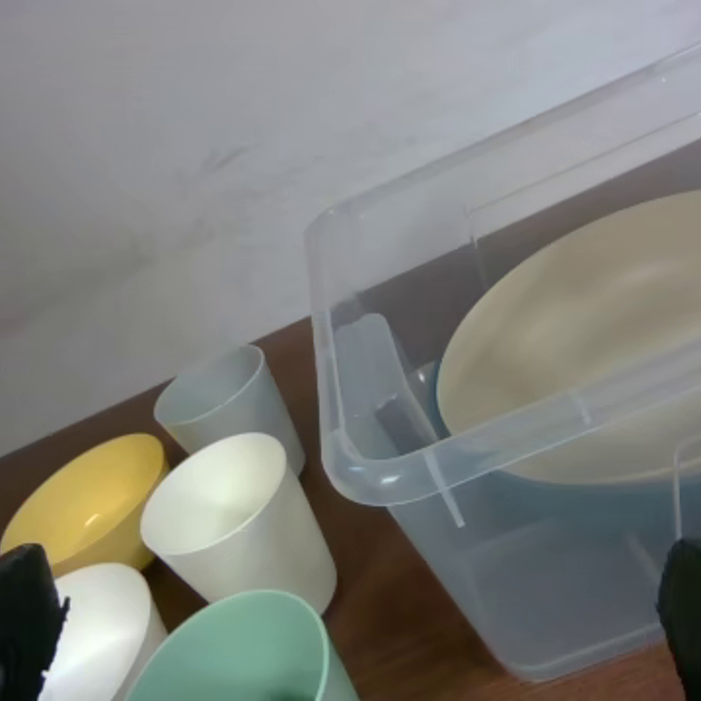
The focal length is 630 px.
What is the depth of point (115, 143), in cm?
54.2
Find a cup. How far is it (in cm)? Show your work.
Position in the image: (228, 542)
Edges: (174, 570), (309, 508)
Apparent size = sqrt((309 - 174)^2 + (570 - 508)^2) = 149 px
Real size: about 6.3 cm
Distance = focal length * real size / apparent size = 630 * 6.3 / 149 = 26.6 cm
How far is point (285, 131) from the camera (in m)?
0.555
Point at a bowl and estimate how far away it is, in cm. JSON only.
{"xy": [80, 515], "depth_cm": 45.3}
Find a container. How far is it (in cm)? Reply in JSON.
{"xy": [544, 553], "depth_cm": 20.0}
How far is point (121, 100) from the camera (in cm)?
52.8
